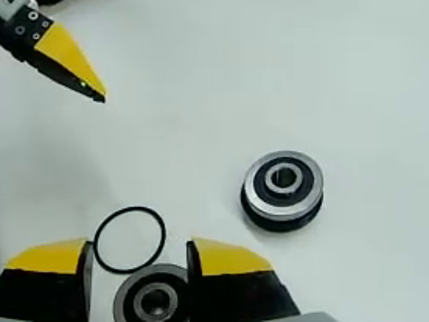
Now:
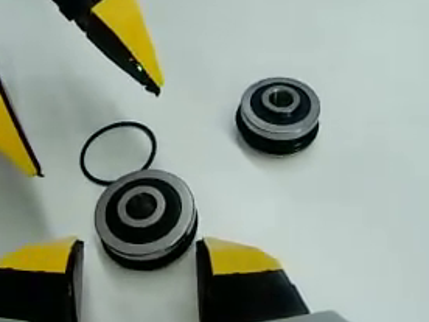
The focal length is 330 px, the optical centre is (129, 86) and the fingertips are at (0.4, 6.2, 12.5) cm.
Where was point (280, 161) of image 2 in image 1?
[286, 235]
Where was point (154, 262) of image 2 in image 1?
out of view
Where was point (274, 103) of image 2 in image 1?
[277, 183]
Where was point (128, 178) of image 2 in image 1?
[142, 271]
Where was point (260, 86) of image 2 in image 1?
[263, 163]
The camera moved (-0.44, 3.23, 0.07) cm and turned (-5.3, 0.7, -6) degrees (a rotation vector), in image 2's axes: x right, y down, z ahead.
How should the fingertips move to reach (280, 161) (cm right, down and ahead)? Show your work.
Same point in image 1: (286, 235)
Lens distortion: too large to triangulate
Depth ≈ 14.4 cm
Right of the camera ≈ 7.3 cm
Down from the camera ≈ 3.6 cm
Offset = (right, down, depth) - fingertips = (7.3, 3.6, 14.4) - (0.4, 6.2, 12.5) = (6.9, -2.6, 1.9) cm
If I closed now, would that point be between the fingertips? no
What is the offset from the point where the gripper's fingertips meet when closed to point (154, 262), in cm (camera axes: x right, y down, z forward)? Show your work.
Same point in image 1: out of view, so can't triangulate
Depth ≈ 11.6 cm
Right of the camera ≈ 1.0 cm
Down from the camera ≈ 6.9 cm
Offset = (right, down, depth) - fingertips = (1.0, 6.9, 11.6) - (0.4, 6.2, 12.5) = (0.6, 0.7, -0.9) cm
If I closed now, would that point be between the fingertips? yes
